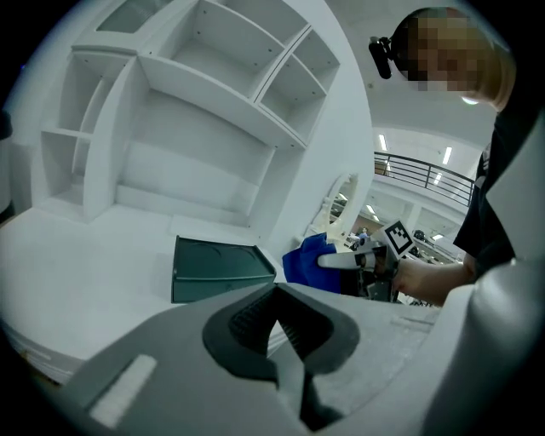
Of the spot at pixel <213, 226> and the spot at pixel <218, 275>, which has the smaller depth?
the spot at pixel <218, 275>
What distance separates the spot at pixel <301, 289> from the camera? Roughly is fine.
4 in
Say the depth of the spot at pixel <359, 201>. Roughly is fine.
70 in
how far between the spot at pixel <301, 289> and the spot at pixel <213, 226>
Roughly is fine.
23 in
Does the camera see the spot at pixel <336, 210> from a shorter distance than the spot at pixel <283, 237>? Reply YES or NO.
NO
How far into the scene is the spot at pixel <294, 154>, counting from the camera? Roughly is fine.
23 in
